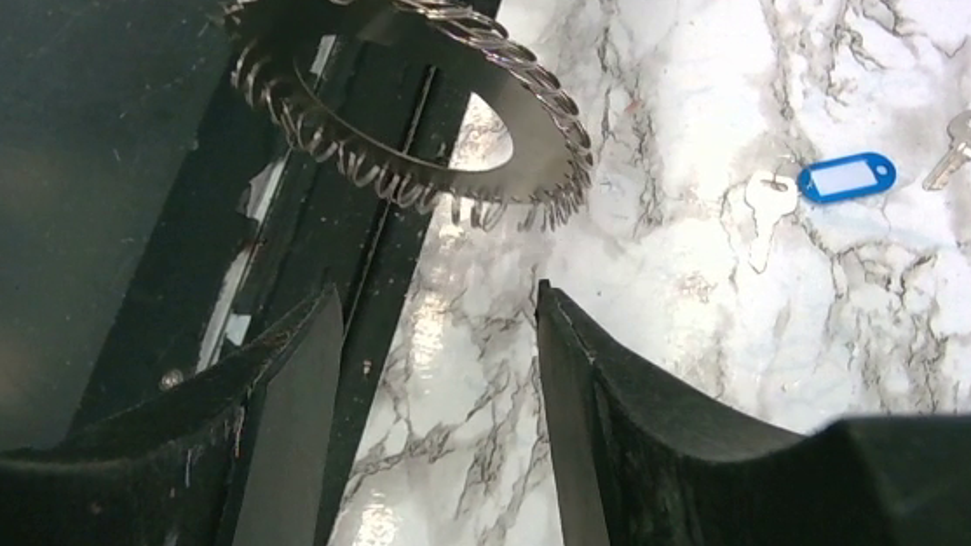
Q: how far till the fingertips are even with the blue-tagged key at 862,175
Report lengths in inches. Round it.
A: Approximately 6 in.
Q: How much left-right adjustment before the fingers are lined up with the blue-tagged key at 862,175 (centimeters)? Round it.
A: 21 cm to the right or so.
